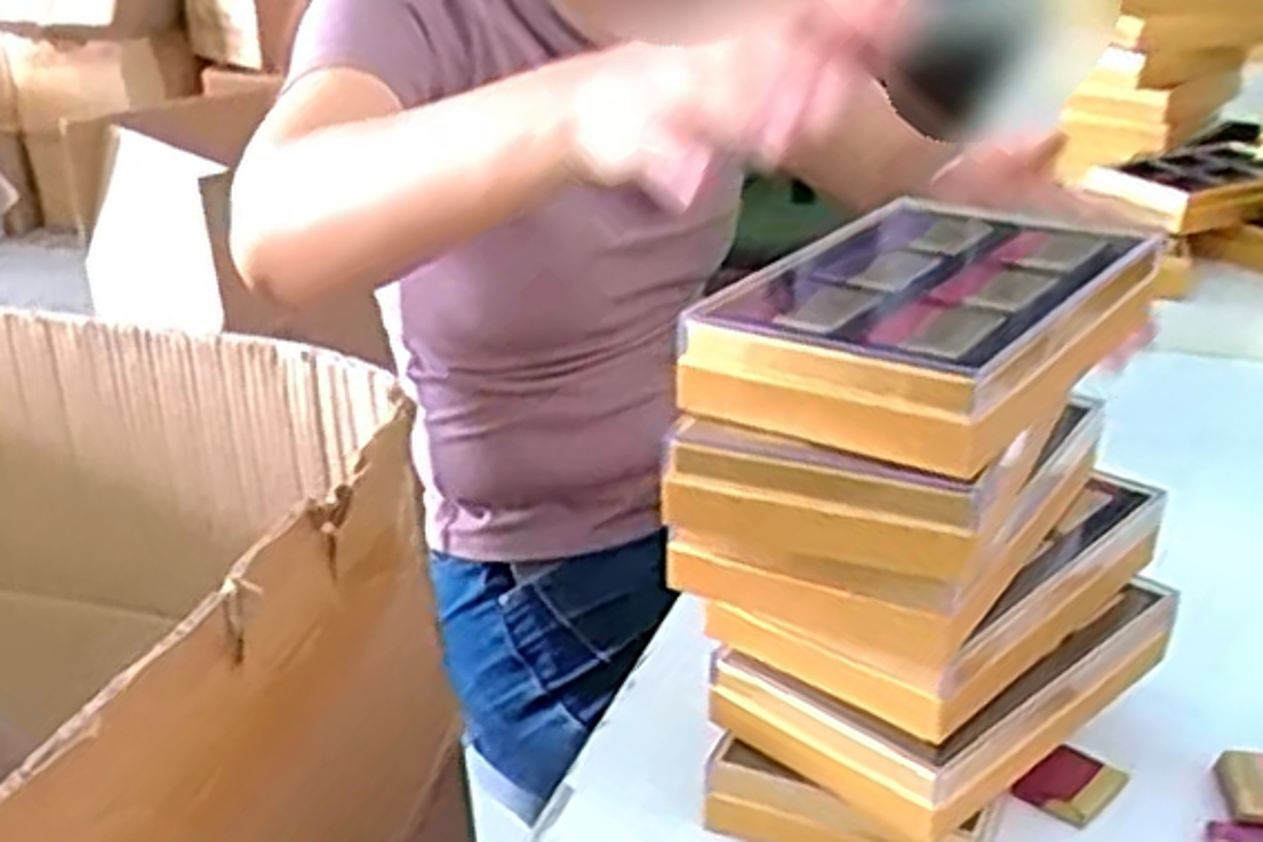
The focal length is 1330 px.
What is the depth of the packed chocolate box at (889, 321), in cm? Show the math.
Endpoints: (700, 302), (1106, 357)
True span ≈ 14.2 cm
Span in the image = √((1106 - 700)² + (357 - 302)²) = 410 px
Distance from the camera = focal length · true span / span in the image = 1330 · 14.2 / 410 = 46.1 cm
